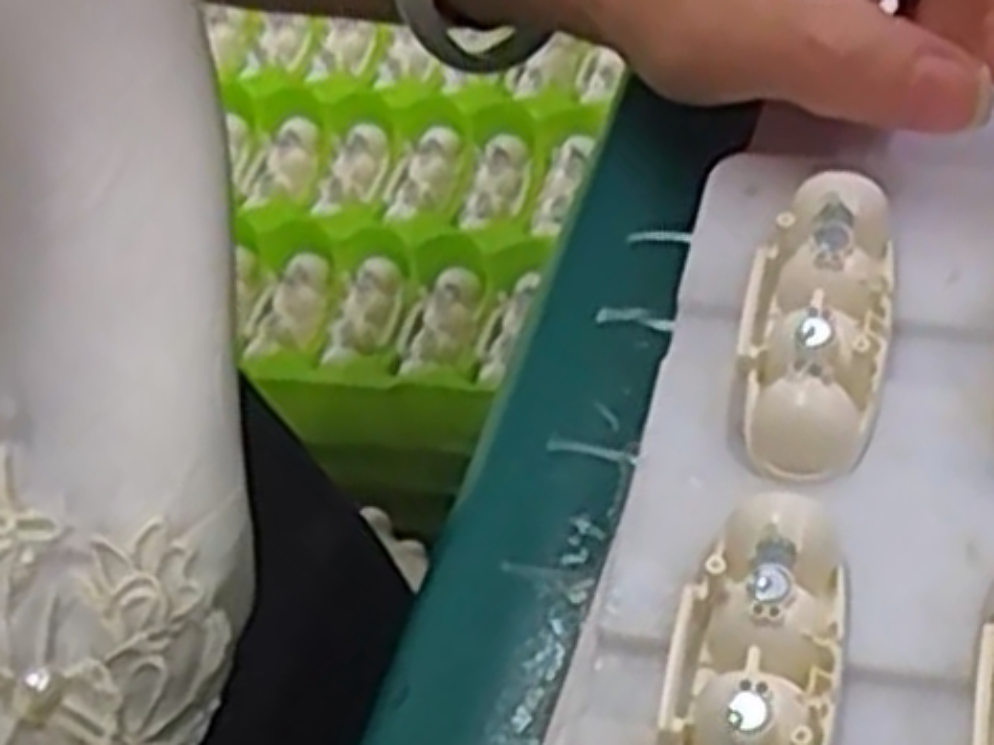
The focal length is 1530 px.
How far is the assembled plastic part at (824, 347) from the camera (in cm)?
26.6
